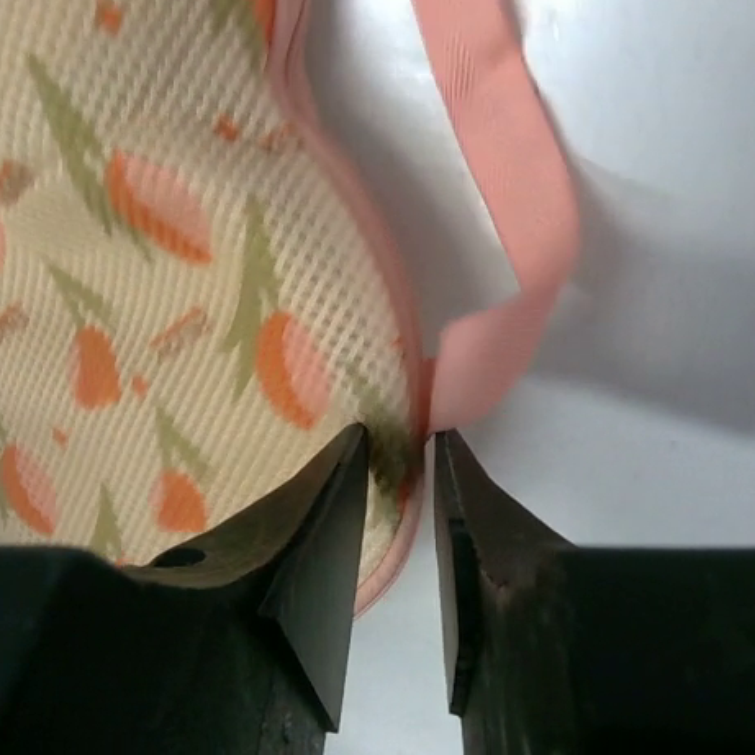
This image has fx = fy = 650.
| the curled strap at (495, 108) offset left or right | 2 cm to the right |
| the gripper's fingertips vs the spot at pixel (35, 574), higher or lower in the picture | higher |
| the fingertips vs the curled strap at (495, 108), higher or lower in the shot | lower |
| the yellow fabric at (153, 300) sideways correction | 6 cm to the left |
